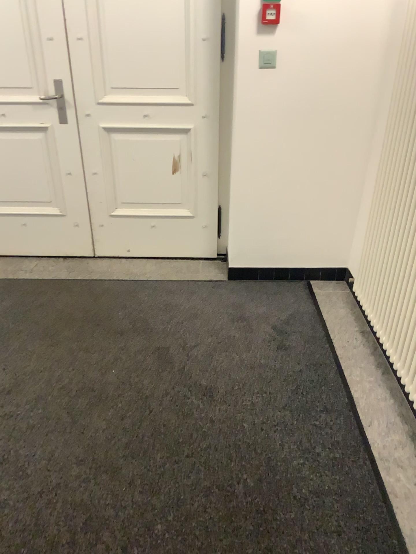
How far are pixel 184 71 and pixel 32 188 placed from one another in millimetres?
1224

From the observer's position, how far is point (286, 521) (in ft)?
4.97

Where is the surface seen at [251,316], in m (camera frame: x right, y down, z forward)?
(0.25, 0.25, 2.60)

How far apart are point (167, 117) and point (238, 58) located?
1.94ft

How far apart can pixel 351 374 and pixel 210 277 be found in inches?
45.3

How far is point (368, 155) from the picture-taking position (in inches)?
99.1

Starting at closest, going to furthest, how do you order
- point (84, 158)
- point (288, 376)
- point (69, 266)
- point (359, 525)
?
point (359, 525) → point (288, 376) → point (84, 158) → point (69, 266)

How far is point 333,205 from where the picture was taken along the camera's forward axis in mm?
2721

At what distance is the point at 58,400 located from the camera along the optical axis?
2.00m

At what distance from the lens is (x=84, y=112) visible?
275 cm

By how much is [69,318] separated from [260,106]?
155 centimetres

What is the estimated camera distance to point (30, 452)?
1.75 metres

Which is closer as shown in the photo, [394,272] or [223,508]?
[223,508]

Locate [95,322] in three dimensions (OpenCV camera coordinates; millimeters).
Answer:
(-615, 284, 2533)

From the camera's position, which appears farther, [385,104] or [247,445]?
[385,104]

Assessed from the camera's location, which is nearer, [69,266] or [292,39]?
[292,39]

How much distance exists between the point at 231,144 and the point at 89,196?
103cm

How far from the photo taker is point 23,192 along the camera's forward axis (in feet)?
9.88

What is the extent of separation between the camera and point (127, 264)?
3.14 m

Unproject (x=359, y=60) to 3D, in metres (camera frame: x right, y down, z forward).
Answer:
(0.78, -1.07, 2.35)

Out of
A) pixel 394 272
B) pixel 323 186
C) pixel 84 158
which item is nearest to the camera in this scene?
pixel 394 272

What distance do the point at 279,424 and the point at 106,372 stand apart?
835 mm

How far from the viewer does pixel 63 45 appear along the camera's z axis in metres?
2.59
